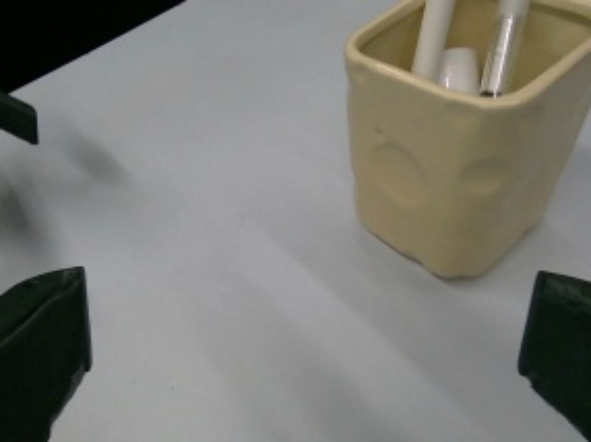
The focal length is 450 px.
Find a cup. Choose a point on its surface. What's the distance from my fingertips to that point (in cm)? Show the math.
Where the fingertips would meet: at (293, 274), depth: about 11.2 cm
Cup: at (470, 135), depth: about 15.7 cm
Ahead = object depth - fingertip depth = 15.7 - 11.2 = 4.5 cm
Right of the fingertips: about 6.6 cm
Down from the fingertips: about -4.6 cm
Total distance = sqrt(ahead^2 + right^2 + down^2) = sqrt(4.5^2 + 6.6^2 + (-4.6)^2) = 9.2 cm
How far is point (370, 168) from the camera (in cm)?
21.6
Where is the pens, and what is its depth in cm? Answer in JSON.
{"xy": [459, 73], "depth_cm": 21.0}
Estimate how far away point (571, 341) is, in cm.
7.6
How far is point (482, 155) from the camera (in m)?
0.161
